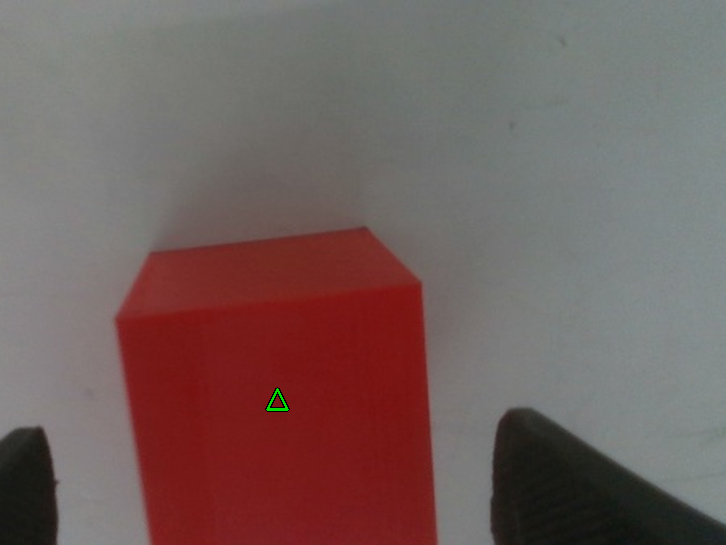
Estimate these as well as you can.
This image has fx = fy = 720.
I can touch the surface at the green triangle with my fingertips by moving 0.1cm left, 1.1cm up and 0.7cm forward.
